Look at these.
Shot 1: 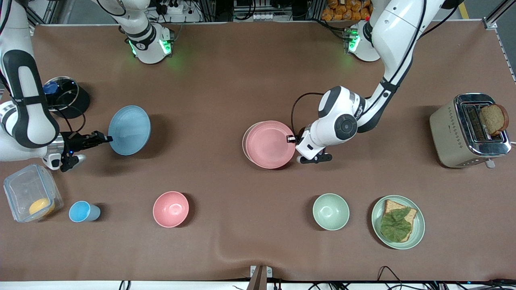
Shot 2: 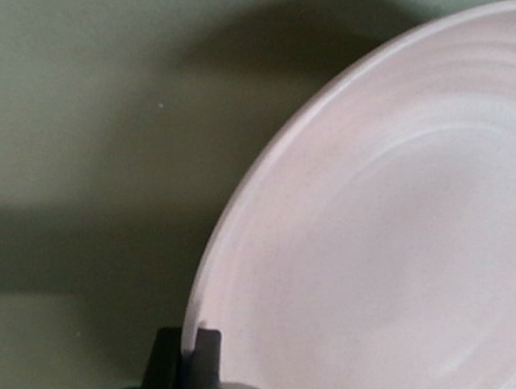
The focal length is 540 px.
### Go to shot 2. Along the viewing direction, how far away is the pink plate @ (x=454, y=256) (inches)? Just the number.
8.0

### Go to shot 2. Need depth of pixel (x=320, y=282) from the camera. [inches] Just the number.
7.4

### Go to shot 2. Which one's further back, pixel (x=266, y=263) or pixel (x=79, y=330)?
pixel (x=79, y=330)

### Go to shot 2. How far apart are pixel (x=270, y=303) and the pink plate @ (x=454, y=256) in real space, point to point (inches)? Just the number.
2.9

